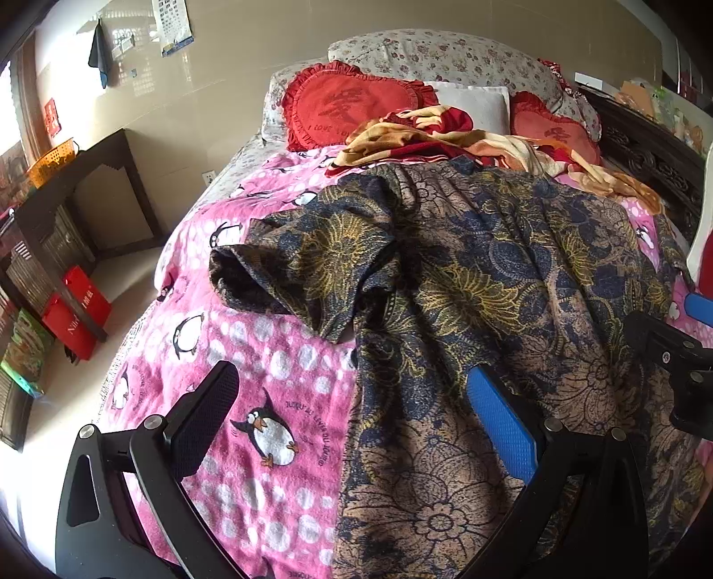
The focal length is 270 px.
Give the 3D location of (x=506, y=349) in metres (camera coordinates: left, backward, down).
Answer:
(-0.128, -0.200, 0.048)

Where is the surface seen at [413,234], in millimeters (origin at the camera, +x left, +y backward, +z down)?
(-61, -266, -58)

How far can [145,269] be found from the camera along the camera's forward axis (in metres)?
1.235

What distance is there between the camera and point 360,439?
0.547ft

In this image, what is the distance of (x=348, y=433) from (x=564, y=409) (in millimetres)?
175

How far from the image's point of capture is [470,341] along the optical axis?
0.653 feet

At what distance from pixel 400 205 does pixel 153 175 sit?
154.8 cm

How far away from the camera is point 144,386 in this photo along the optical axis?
199mm

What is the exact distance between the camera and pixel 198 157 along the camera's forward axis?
1124 mm

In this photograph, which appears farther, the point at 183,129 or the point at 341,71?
the point at 183,129

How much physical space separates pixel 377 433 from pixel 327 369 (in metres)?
0.072

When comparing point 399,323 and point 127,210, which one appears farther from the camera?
point 127,210

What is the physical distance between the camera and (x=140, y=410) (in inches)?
7.19

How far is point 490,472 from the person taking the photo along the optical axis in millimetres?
139

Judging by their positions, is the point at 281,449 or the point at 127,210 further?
the point at 127,210

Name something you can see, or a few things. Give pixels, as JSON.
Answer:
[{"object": "dark wooden table", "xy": [53, 194]}]

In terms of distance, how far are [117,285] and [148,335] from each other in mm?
1460

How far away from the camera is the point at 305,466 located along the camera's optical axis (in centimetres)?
16.6
